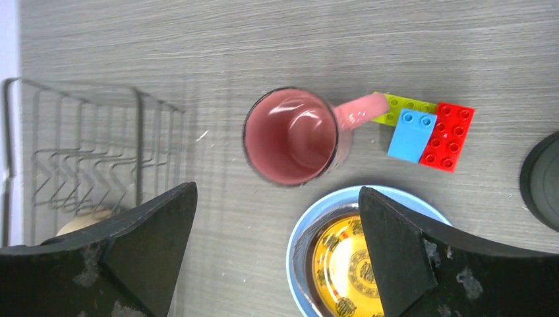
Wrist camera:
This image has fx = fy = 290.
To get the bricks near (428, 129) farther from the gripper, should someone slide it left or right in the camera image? Right
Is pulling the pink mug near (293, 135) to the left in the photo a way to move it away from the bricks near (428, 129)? Yes
